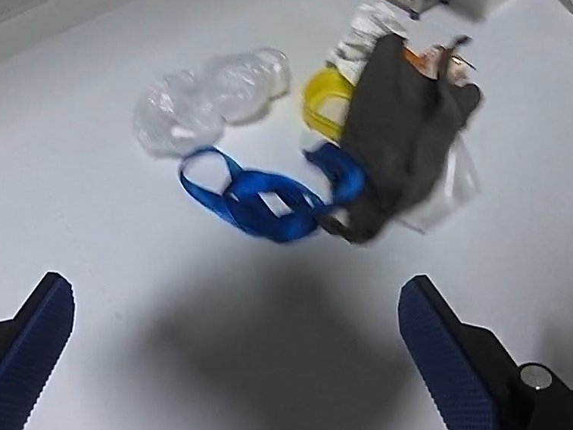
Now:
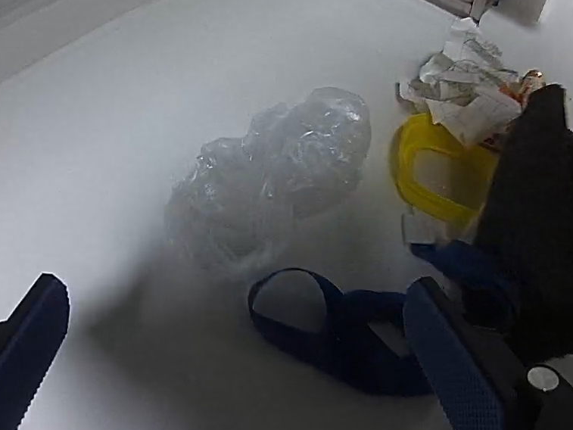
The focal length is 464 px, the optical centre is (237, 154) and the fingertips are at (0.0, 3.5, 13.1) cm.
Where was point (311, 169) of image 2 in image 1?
[236, 94]
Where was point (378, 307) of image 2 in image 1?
[270, 183]
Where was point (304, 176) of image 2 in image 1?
[230, 97]
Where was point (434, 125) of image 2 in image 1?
[340, 77]
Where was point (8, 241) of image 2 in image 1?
[27, 142]
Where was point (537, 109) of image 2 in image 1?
[380, 49]
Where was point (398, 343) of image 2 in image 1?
[279, 207]
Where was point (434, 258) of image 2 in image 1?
[315, 157]
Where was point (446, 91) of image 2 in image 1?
[350, 53]
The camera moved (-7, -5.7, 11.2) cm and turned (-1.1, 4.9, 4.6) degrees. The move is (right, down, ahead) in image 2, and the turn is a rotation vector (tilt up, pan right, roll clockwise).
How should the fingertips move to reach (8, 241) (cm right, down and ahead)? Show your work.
Same point in image 1: (27, 142)
Lens distortion: too large to triangulate
Depth: about 22.3 cm
Right of the camera: about -12.2 cm
Down from the camera: about 4.6 cm
Offset = (right, down, depth) - fingertips = (-12.2, 4.6, 22.3) - (0.0, 3.5, 13.1) = (-12.2, 1.1, 9.2) cm
If I closed now, would that point be between the fingertips? no
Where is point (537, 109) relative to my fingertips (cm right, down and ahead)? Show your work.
Same point in image 1: (380, 49)
Lens distortion: too large to triangulate
Depth: about 16.7 cm
Right of the camera: about 12.7 cm
Down from the camera: about -1.9 cm
Offset = (right, down, depth) - fingertips = (12.7, -1.9, 16.7) - (0.0, 3.5, 13.1) = (12.7, -5.4, 3.6) cm
If I closed now, would that point be between the fingertips? no
